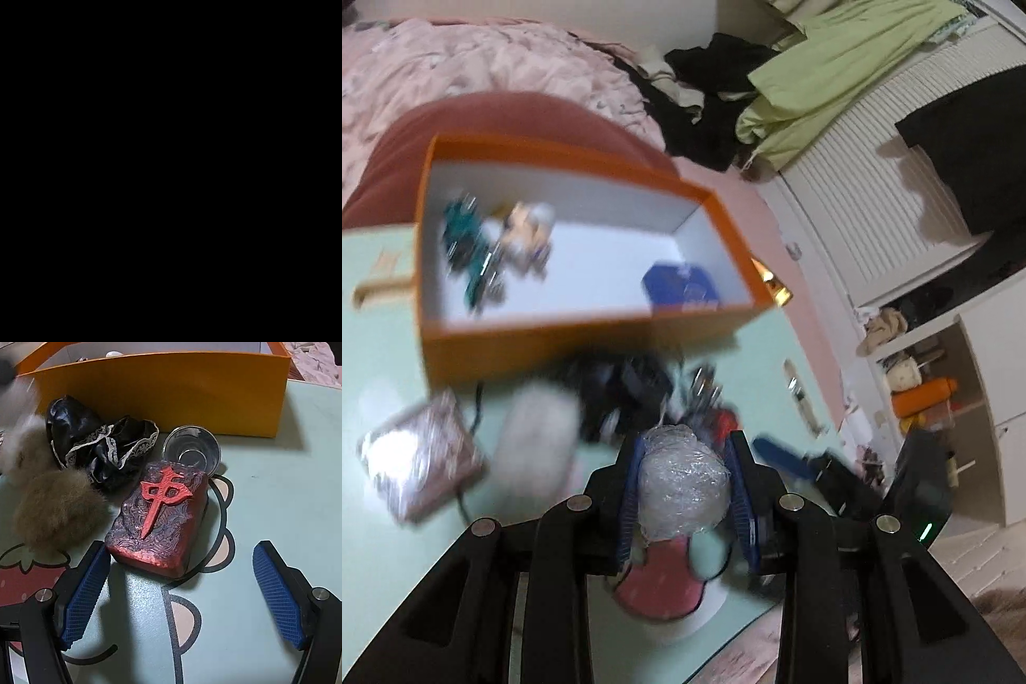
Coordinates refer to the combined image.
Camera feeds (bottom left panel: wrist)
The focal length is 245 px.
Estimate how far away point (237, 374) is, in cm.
13.2
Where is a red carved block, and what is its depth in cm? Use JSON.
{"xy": [159, 518], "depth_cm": 11.6}
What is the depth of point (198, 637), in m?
0.098
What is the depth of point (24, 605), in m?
0.063
